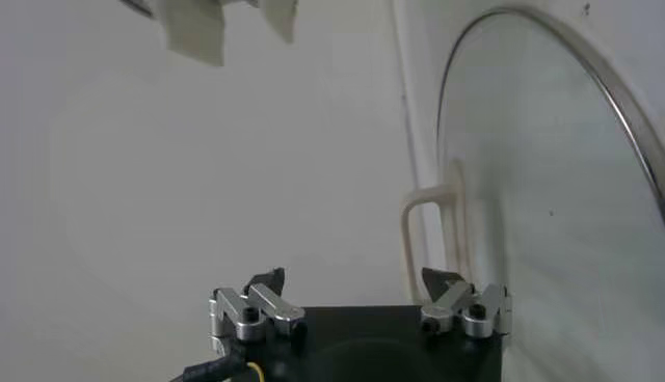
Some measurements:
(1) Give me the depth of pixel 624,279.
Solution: Its depth is about 13.8 cm.
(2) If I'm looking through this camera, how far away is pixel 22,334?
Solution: The depth is 62.6 cm.
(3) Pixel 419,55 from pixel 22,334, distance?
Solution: 83.0 cm or so.
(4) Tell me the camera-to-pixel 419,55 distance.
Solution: Around 40.0 cm.
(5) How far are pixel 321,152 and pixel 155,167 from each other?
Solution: Around 28.1 cm.
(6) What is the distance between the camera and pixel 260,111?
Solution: Estimated at 54.8 cm.
